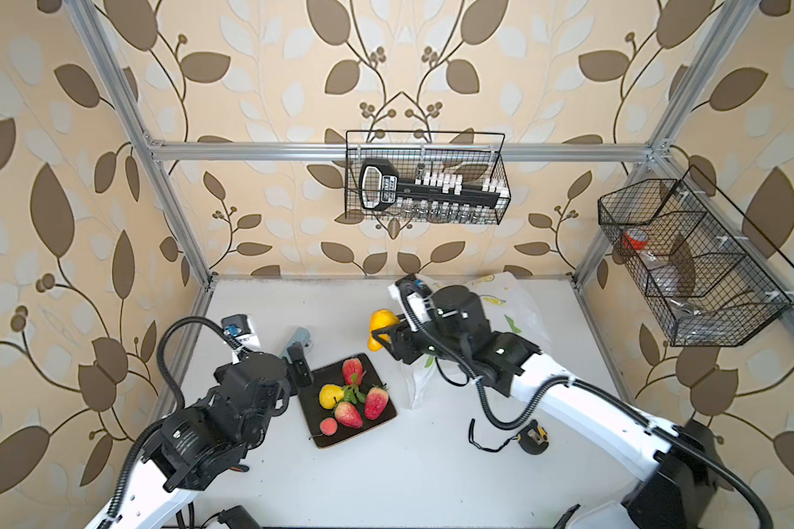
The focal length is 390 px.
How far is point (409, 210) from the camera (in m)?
0.898
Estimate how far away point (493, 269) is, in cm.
124.5
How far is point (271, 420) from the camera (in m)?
0.519
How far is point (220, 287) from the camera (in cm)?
122.2
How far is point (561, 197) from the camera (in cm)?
104.1
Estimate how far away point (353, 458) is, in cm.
89.9
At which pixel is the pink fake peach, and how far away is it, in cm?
(329, 426), 88.6 cm
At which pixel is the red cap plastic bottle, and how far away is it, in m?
(662, 274), 0.716 m
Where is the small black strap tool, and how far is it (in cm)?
(532, 439), 86.9 cm
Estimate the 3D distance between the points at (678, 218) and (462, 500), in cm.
74.7
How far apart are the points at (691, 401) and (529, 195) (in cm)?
60.2
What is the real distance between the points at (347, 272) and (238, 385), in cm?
81.8
